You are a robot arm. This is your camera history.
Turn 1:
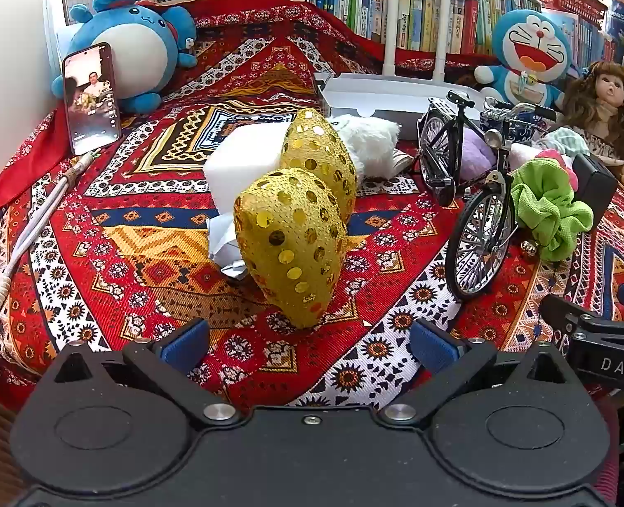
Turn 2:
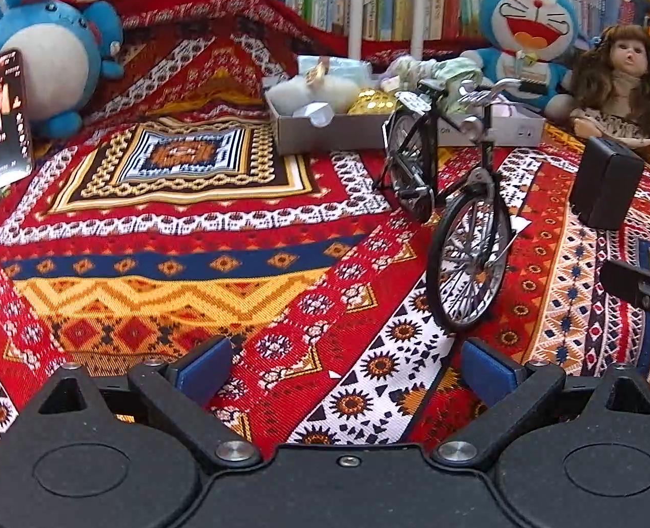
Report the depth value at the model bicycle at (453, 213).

14.7 centimetres.

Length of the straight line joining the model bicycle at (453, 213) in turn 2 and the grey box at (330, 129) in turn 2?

20.0 centimetres.

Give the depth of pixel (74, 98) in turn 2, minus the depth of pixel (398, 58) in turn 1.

-11.7 centimetres.

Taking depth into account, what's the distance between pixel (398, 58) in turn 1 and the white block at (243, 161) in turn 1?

52.9 centimetres.

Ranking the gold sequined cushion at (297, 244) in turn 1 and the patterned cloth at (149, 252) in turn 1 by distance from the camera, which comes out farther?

The patterned cloth.

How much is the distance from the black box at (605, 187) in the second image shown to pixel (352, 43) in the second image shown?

46.0 centimetres.

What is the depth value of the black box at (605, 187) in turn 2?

22.5 centimetres.

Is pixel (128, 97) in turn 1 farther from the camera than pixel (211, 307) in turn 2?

Yep.

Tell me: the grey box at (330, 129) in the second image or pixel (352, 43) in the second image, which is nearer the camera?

The grey box at (330, 129) in the second image.

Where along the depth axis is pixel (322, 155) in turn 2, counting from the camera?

32.4 centimetres.

